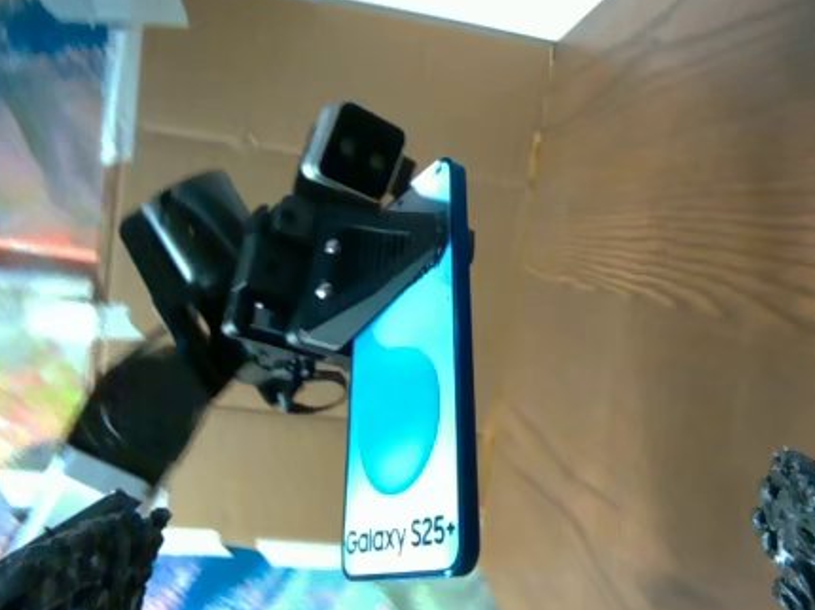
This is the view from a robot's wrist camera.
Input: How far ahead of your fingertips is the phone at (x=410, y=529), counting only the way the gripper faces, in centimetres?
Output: 8.1 cm.
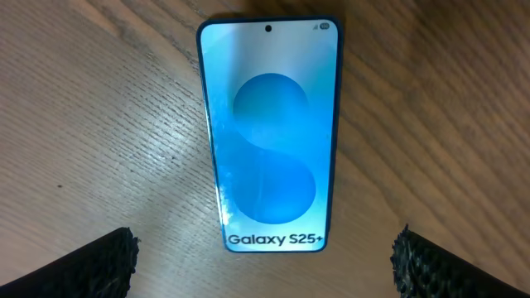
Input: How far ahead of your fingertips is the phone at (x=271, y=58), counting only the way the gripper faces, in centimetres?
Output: 7.8 cm.
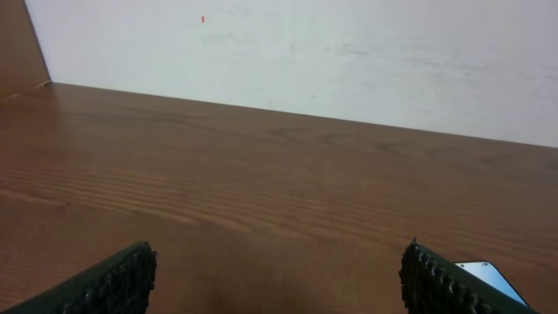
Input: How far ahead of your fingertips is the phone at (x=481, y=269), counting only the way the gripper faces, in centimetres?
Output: 14.3 cm.
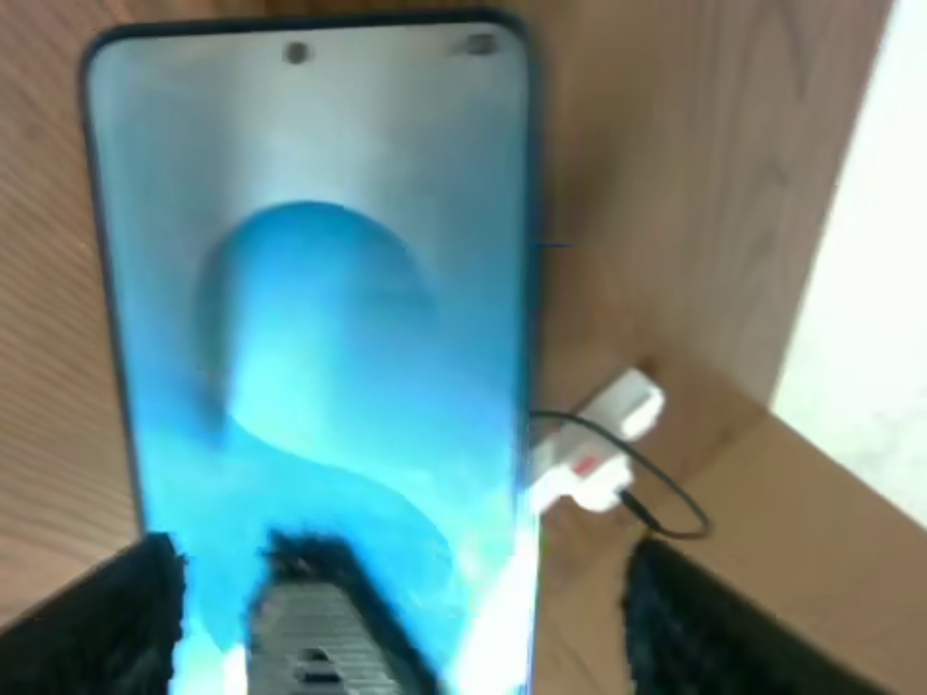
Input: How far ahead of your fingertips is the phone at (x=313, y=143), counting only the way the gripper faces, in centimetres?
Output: 3.2 cm.
